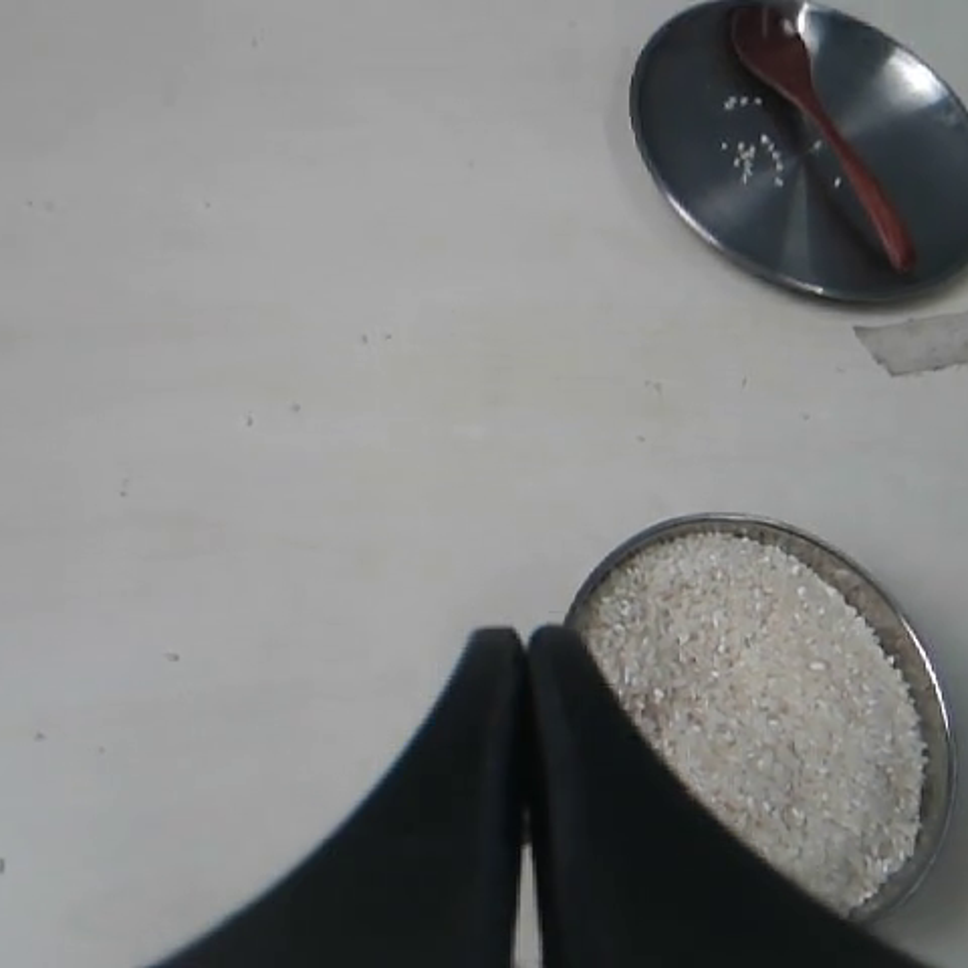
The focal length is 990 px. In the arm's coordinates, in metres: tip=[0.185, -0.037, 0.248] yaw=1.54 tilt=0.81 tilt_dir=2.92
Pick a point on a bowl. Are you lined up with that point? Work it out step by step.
Bowl: pixel (841, 573)
Spot straight below the gripper: (367, 835)
Gap right in the image ≈ 0.166 m
Gap up in the image ≈ 0.091 m
Image right, in the arm's axes = (cos(yaw), sin(yaw)) = (cos(1.54), sin(1.54)) = (0.031, 1.000)
Image up, in the arm's axes = (-sin(yaw), cos(yaw)) = (-1.000, 0.031)
Move = gap right * image right + gap up * image up = 0.166 * (0.031, 1.000) + 0.091 * (-1.000, 0.031) = (-0.086, 0.169) m
Goal = tip + move = (0.185, -0.037) + (-0.086, 0.169) = (0.099, 0.132) m
Distance to move = sqrt((-0.086)^2 + 0.169^2) = 0.190 m
Lined up (within 0.02 m)? 0.190 >= 0.02, so no
